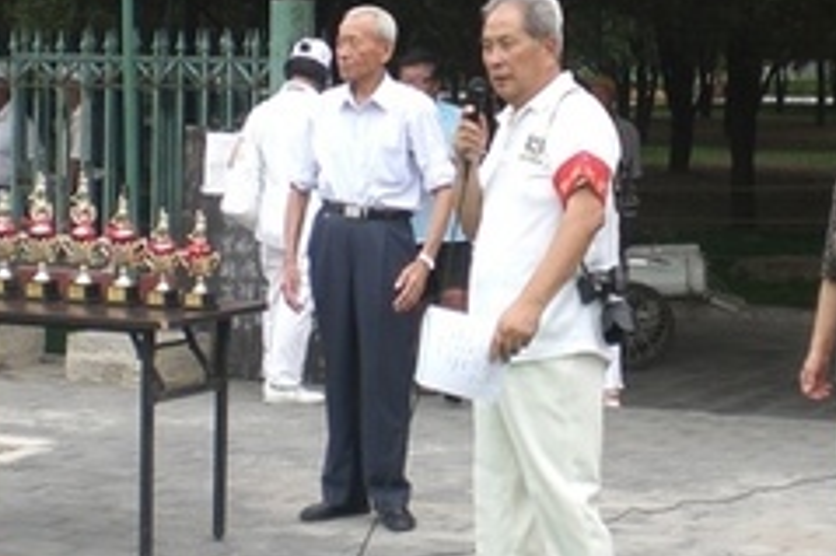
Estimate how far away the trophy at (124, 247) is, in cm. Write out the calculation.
Edges: (123, 193), (124, 304)
Actual size ≈ 35.3 cm
Apparent size = √((124 - 123)² + (304 - 193)²) = 111 px
Focal length ≈ 2300 px
Depth = focal length × actual size / apparent size = 2300 × 35.3 / 111 = 731.4 cm
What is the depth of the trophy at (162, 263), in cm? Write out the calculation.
Edges: (163, 207), (160, 307)
Actual size ≈ 31.5 cm
Apparent size = √((163 - 160)² + (307 - 207)²) = 100 px
Depth = focal length × actual size / apparent size = 2300 × 31.5 / 100 = 724.5 cm
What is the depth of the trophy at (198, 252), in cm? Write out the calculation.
Edges: (201, 208), (201, 308)
Actual size ≈ 31.0 cm
Apparent size = 308 - 208 = 100 px
Depth = focal length × actual size / apparent size = 2300 × 31.0 / 100 = 713.0 cm
